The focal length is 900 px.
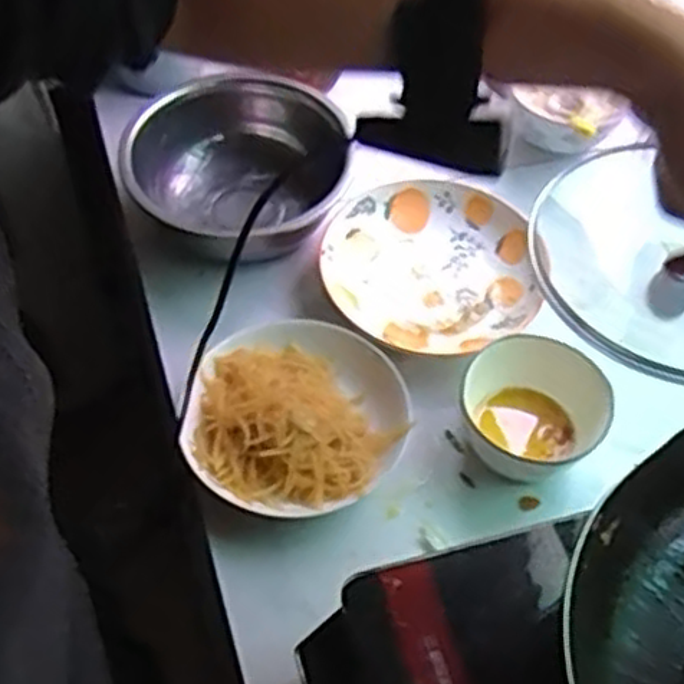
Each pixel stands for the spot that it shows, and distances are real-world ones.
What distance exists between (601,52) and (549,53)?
0.076ft

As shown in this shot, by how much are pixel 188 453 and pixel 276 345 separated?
12.9 cm

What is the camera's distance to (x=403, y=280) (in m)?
0.838

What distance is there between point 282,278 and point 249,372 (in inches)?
4.91

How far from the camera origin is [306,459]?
690 mm

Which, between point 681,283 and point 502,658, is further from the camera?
point 681,283

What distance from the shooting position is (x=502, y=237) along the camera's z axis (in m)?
0.845

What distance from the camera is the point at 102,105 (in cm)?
97.7

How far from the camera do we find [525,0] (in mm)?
385

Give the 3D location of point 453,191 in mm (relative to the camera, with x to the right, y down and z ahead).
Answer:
(104, -140, 857)

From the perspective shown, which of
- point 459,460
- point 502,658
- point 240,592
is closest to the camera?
point 502,658

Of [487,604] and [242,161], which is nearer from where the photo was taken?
[487,604]

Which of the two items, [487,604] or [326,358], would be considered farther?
[326,358]

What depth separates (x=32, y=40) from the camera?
33.6 centimetres

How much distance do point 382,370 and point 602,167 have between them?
0.298 m

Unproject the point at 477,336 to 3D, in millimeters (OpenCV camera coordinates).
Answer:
(118, -4, 788)

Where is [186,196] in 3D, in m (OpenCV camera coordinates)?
(-0.149, -0.139, 0.869)

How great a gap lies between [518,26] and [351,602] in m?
0.350

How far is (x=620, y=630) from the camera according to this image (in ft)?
1.608

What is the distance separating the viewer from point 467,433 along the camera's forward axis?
0.734 m

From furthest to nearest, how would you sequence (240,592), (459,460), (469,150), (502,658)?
(459,460) > (240,592) > (502,658) > (469,150)

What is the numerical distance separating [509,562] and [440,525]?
0.147 metres

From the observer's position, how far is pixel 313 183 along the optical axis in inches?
34.57
